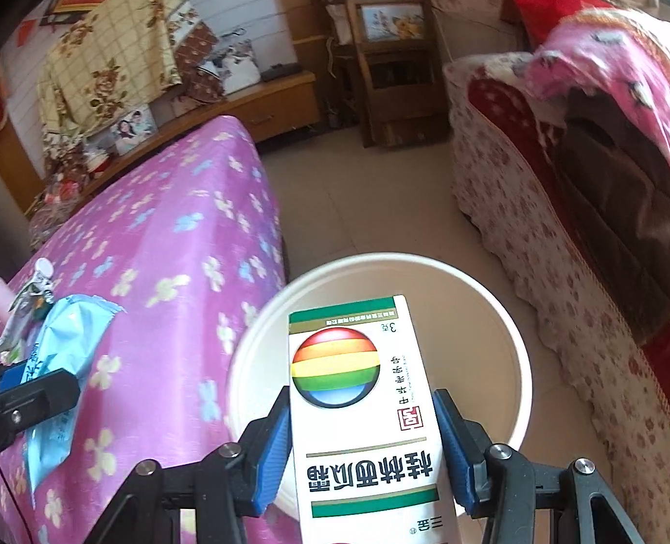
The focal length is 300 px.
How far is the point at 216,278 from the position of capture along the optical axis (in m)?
0.29

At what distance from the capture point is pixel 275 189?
4.010ft

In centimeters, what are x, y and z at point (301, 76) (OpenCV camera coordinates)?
(-17.3, -91.9, 117.2)

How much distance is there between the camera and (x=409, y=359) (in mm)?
103

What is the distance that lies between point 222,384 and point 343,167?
1144mm

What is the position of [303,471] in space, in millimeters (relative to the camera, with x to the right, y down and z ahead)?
(-11, 61, 78)

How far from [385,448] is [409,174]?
44.39 inches

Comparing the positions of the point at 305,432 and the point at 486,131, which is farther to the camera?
the point at 486,131

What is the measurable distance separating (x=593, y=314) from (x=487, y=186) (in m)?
0.39

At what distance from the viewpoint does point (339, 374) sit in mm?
99

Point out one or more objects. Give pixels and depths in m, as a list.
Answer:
- white bucket (502,321): 0.226 m

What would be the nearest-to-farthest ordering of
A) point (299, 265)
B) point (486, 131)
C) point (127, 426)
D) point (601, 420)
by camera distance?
point (127, 426)
point (601, 420)
point (486, 131)
point (299, 265)

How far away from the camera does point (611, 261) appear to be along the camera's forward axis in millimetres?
243

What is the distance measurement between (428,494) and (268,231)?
568mm

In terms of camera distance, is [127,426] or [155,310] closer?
[127,426]

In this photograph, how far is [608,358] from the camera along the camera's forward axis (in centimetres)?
29.3

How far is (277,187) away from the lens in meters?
1.23

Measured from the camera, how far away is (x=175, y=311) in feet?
0.69
